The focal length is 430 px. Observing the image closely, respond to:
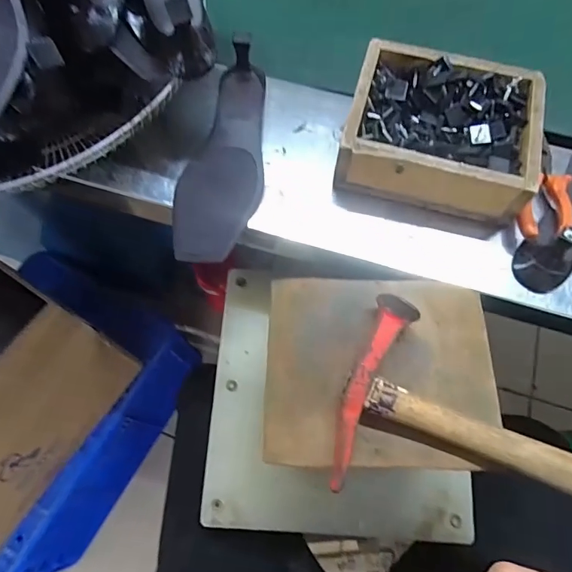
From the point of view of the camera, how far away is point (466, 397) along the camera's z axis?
0.337 metres

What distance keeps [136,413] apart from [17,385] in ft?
1.252

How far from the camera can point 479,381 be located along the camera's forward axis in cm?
34.3

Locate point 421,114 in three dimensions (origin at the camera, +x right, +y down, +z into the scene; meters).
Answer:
(0.140, -0.177, 0.442)

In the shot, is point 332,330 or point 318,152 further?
point 318,152

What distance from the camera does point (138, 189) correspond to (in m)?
0.448

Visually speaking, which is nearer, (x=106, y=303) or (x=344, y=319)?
(x=344, y=319)

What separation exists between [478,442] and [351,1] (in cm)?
74.8

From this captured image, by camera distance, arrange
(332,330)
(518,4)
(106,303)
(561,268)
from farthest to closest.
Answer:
(106,303)
(518,4)
(561,268)
(332,330)

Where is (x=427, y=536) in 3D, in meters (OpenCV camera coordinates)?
(0.146, 0.258, 0.442)

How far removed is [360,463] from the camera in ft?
1.069

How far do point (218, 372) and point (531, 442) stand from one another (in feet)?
1.029

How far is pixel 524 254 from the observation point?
0.416m

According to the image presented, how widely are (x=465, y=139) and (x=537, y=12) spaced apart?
17.45 inches

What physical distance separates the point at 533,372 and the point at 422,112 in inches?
38.81

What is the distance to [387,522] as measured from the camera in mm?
449

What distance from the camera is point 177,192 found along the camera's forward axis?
0.438m

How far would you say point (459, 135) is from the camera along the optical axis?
0.434 meters

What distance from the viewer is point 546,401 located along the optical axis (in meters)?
1.147

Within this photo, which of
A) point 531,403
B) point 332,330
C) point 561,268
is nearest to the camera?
point 332,330

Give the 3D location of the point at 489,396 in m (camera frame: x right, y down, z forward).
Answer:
(0.163, 0.088, 0.344)

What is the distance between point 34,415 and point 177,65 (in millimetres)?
534

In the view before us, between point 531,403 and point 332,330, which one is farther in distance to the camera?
point 531,403
